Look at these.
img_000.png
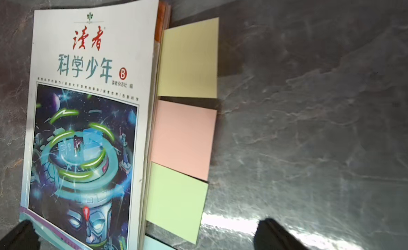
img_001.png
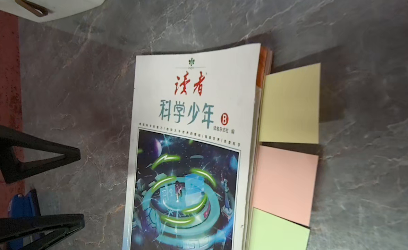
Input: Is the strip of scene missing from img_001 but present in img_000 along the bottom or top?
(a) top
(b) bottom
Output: b
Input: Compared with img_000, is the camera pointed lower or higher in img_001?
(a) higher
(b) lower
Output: a
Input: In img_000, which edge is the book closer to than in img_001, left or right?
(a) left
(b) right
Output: a
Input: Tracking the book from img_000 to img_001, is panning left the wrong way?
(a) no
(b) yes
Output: b
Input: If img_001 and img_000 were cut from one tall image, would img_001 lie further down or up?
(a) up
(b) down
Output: a
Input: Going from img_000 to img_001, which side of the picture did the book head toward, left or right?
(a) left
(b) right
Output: b
